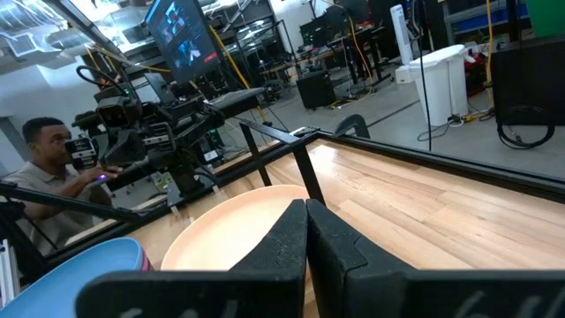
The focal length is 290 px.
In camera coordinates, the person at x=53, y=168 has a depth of one thousand seventy-nine millimetres.
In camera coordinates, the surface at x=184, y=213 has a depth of six hundred fifty-one millimetres.
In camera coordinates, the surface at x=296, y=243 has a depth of seventy millimetres.
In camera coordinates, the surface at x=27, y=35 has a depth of four thousand one hundred eleven millimetres.
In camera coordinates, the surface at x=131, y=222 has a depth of six hundred sixty-four millimetres.
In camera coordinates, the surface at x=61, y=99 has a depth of four thousand four hundred forty-four millimetres.
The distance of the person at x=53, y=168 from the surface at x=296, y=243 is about one thousand three hundred thirty-one millimetres.
